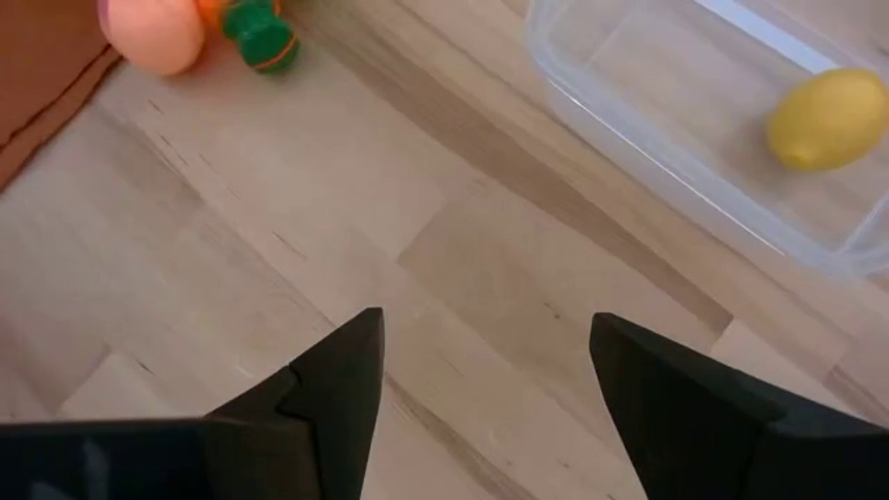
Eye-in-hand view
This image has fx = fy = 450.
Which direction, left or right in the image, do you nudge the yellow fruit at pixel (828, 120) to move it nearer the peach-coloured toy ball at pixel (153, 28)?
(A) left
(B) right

A

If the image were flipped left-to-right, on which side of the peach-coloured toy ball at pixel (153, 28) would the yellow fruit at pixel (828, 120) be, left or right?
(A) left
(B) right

A

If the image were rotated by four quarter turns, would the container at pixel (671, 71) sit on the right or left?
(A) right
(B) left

A

